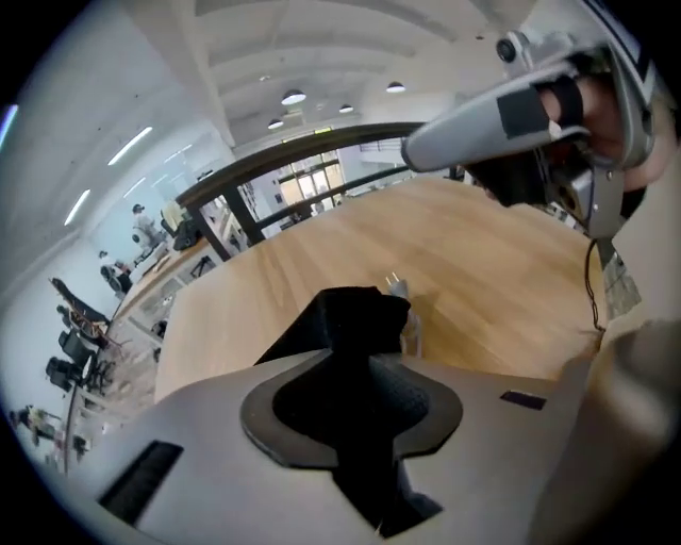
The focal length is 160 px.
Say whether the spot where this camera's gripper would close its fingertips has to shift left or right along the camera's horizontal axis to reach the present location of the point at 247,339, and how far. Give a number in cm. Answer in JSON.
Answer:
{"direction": "left", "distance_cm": 17.9}

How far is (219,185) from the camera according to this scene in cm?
41.3

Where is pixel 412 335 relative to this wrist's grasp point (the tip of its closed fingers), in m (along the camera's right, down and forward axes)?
(0.081, 0.032, 0.085)

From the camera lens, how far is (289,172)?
232.59 inches

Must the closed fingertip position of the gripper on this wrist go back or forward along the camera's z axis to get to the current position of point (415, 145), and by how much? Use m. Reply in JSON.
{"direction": "back", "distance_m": 0.038}

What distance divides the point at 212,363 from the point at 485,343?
0.437 meters

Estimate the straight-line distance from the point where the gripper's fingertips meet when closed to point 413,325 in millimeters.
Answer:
129

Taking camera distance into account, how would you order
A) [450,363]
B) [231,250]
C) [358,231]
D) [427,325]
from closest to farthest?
1. [450,363]
2. [427,325]
3. [358,231]
4. [231,250]

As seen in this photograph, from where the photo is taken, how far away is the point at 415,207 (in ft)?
1.500

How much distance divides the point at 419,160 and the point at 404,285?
210 millimetres

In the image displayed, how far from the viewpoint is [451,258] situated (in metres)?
0.284

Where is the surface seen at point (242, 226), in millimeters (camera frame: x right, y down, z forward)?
(-382, -168, 535)

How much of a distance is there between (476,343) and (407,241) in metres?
0.245

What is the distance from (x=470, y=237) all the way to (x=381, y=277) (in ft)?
0.792

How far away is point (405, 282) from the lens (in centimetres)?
26.5

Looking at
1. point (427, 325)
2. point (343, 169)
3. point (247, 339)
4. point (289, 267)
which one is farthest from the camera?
point (343, 169)

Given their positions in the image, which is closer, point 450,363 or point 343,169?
point 450,363

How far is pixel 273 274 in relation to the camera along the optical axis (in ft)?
1.187

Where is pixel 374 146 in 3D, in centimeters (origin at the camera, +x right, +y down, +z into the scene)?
(125.6, -527.8, 577.6)

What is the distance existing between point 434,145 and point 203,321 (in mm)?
476

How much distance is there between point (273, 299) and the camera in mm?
304

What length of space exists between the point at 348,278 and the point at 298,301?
0.103 m

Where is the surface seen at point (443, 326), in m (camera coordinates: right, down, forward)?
(0.138, 0.077, 0.199)

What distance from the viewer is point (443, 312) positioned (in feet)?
0.702

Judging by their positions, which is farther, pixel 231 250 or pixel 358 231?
pixel 231 250

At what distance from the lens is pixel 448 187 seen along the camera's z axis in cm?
54.1

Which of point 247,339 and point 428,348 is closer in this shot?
point 428,348
